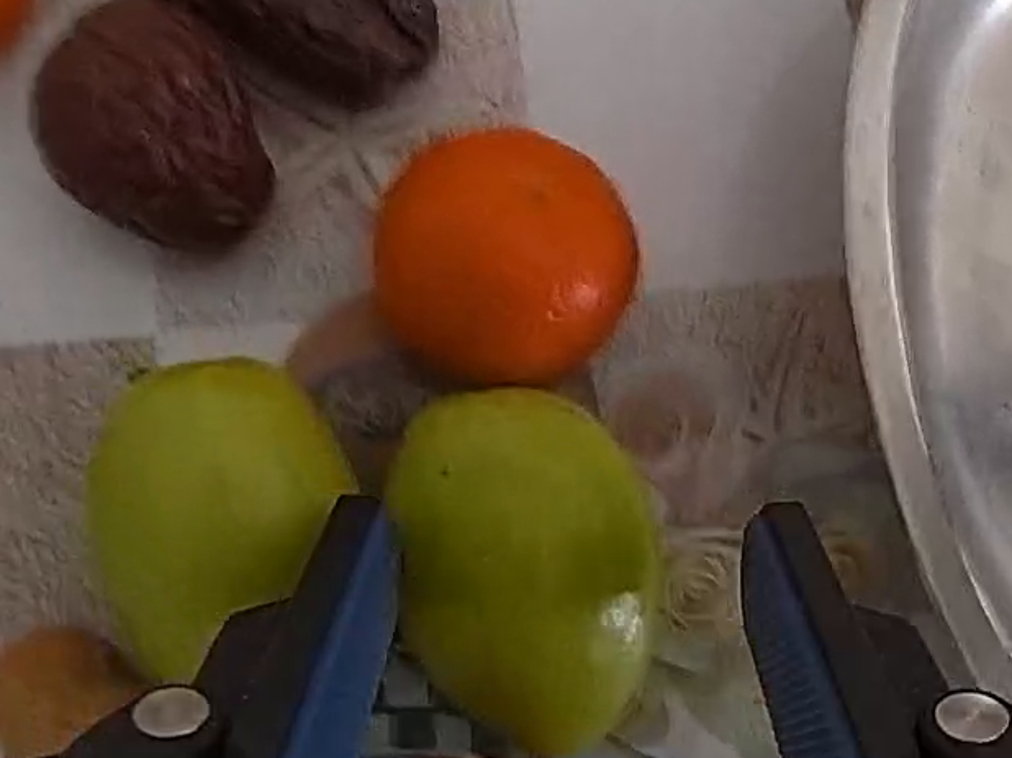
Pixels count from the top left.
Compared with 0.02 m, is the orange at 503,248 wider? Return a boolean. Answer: True
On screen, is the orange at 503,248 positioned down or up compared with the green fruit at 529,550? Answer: Up
